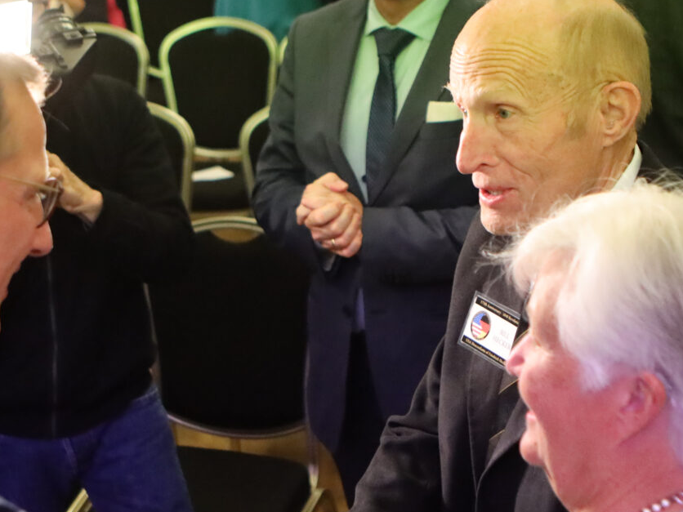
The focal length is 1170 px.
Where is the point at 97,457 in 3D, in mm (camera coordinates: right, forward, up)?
(-438, 2087, -362)

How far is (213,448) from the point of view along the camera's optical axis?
8.95 feet

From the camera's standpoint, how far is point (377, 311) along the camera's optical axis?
2234mm

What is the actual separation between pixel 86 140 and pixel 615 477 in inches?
49.2

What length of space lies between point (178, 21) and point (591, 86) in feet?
13.7

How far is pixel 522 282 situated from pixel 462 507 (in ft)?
1.77

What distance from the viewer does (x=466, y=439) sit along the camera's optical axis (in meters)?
1.58

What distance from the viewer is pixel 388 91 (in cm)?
224

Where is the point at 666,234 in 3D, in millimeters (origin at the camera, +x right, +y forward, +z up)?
(283, 1037, 18)

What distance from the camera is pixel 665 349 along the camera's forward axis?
1.02 m

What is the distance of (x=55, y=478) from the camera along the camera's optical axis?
2.05 m

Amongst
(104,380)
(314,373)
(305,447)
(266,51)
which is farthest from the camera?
(266,51)

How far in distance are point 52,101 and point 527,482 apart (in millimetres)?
1062

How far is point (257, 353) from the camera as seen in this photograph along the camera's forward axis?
2.77 metres

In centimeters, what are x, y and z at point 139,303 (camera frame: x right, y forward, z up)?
(-37, 212, -9)

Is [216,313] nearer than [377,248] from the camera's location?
No

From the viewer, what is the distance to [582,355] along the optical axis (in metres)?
1.04

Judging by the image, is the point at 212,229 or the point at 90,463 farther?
the point at 212,229

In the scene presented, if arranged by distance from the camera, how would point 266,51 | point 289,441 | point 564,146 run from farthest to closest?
point 266,51, point 289,441, point 564,146

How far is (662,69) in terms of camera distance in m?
2.29

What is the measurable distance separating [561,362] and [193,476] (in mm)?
1617

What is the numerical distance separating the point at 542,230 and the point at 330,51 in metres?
1.23

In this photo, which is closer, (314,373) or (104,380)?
(104,380)
